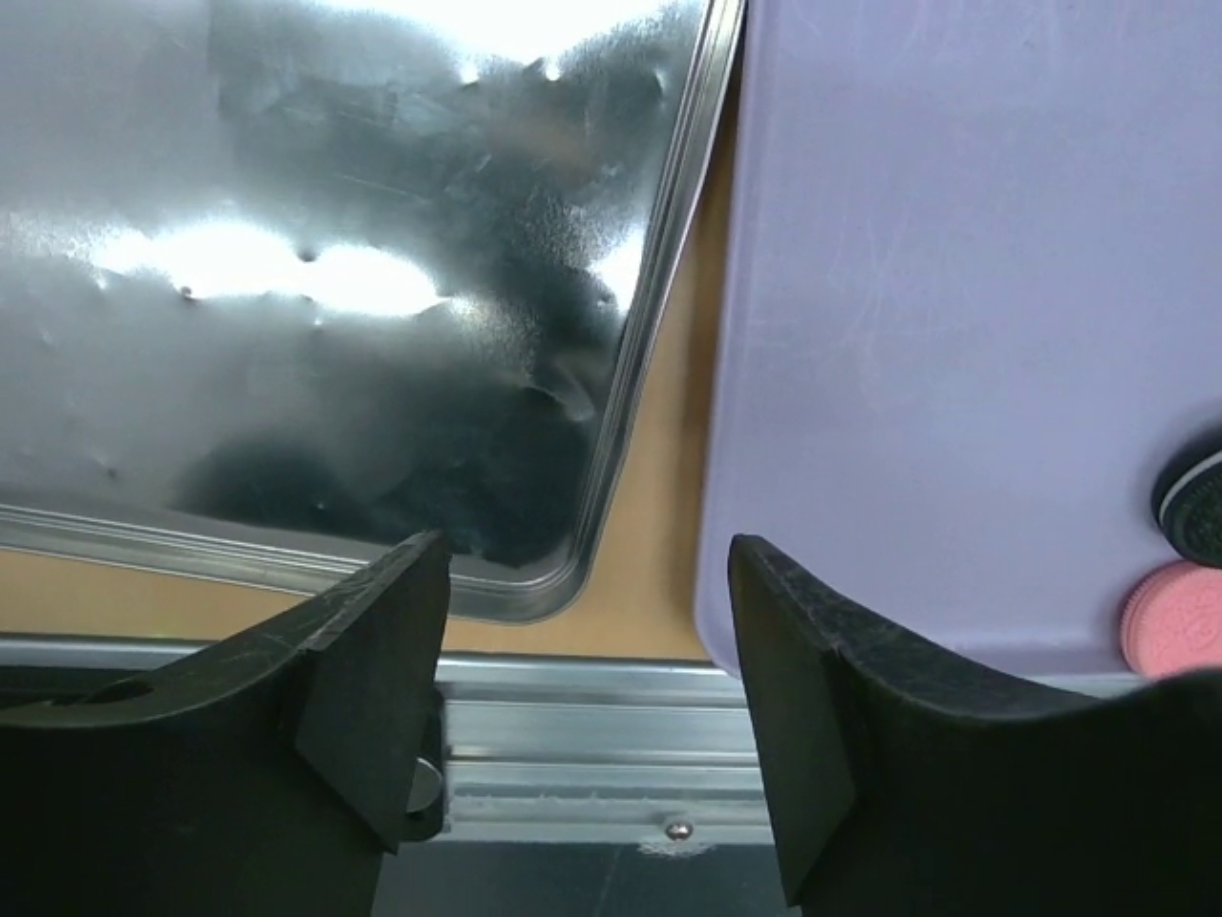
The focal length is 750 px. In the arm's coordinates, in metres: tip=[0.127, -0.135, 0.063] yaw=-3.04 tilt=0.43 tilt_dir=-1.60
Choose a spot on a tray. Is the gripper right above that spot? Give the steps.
Tray: at (340, 253)
Where the gripper would land: (581, 434)
Gap right in the image ≈ -0.055 m
Gap up in the image ≈ 0.050 m
Image right, in the arm's axes = (cos(yaw), sin(yaw)) = (cos(-3.04), sin(-3.04)) = (-0.995, -0.101)
Image up, in the arm's axes = (-sin(yaw), cos(yaw)) = (0.101, -0.995)
Move = gap right · image right + gap up · image up = -0.055 · (-0.995, -0.101) + 0.050 · (0.101, -0.995) = (0.060, -0.044) m
New position = tip + move = (0.127, -0.135) + (0.060, -0.044) = (0.187, -0.179) m
Distance to move = √(0.060² + (-0.044)²) = 0.074 m
Lined up (within 0.02 m)? 0.074 ≥ 0.02, so no
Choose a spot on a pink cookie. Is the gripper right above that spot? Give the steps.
Pink cookie: at (1173, 612)
Where the gripper would land: (581, 434)
Gap right in the image ≈ 0.183 m
Gap up in the image ≈ -0.062 m
Image right, in the arm's axes = (cos(yaw), sin(yaw)) = (cos(-3.04), sin(-3.04)) = (-0.995, -0.101)
Image up, in the arm's axes = (-sin(yaw), cos(yaw)) = (0.101, -0.995)
Move = gap right · image right + gap up · image up = 0.183 · (-0.995, -0.101) + (-0.062) · (0.101, -0.995) = (-0.188, 0.043) m
New position = tip + move = (0.127, -0.135) + (-0.188, 0.043) = (-0.061, -0.092) m
Distance to move = √((-0.188)² + 0.043²) = 0.193 m
Lined up (within 0.02 m)? 0.193 ≥ 0.02, so no
